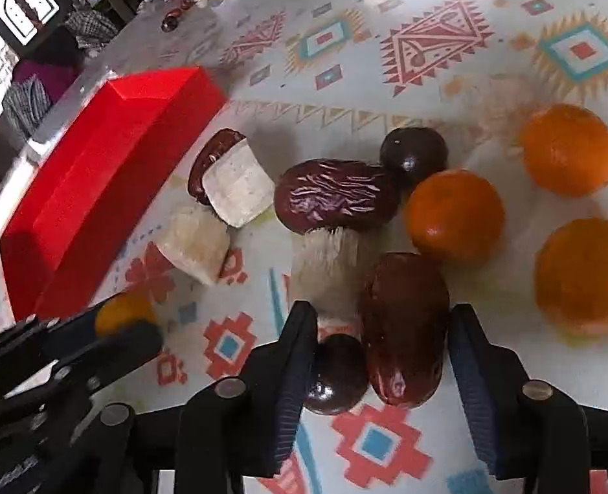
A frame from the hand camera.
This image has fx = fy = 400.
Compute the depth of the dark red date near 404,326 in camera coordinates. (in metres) ~0.108 meters
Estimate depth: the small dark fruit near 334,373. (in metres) ~0.114 meters
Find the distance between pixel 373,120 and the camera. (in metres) ~0.197 meters
